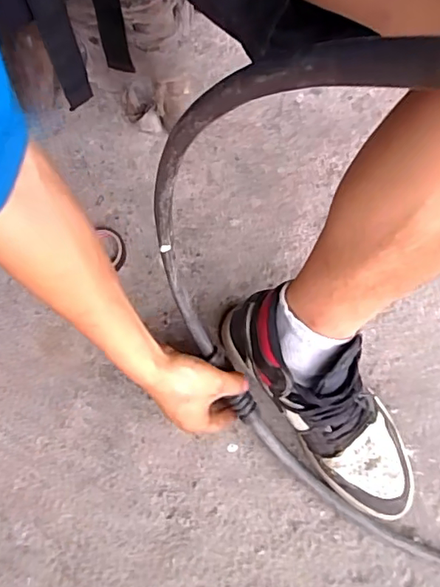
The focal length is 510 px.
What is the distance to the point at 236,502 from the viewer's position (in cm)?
57.9

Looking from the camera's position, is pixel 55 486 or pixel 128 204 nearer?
pixel 55 486

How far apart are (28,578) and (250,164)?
22.79 inches

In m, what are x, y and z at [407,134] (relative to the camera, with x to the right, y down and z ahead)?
(0.120, -0.103, 0.338)

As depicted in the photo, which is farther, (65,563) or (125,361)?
(65,563)

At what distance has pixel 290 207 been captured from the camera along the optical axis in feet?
2.267

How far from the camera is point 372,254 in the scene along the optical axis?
0.378 m

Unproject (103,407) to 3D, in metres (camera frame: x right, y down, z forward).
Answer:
(-0.141, 0.136, 0.604)

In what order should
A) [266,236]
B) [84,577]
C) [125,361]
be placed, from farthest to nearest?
[266,236] → [84,577] → [125,361]

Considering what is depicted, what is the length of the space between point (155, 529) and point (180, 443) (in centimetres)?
9.5

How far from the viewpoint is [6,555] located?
554mm

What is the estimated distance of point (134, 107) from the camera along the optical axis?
2.267 feet

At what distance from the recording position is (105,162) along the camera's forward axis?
0.716 m

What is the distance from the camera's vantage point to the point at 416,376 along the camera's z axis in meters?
0.631

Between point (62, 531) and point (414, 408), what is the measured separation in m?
0.426

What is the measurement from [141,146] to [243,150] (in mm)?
146

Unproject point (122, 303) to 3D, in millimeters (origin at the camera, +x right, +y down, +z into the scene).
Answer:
(-83, 8, 419)

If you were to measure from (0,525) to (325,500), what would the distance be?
0.363 m

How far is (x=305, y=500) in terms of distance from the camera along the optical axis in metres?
0.584

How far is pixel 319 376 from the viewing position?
50.0 cm

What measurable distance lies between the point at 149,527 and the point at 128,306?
284 millimetres

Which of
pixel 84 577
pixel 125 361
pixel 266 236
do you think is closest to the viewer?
pixel 125 361
